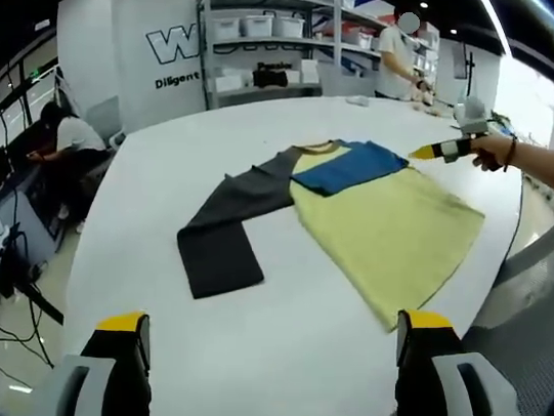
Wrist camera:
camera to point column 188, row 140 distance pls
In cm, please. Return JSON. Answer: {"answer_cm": 62.7}
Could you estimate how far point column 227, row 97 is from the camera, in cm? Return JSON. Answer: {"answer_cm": 214.5}
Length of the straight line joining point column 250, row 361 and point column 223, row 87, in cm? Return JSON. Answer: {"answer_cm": 216.8}
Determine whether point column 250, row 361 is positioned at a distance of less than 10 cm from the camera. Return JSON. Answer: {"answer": false}
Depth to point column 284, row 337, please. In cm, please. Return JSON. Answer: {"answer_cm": 18.7}
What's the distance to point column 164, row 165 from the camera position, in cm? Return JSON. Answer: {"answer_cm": 50.0}
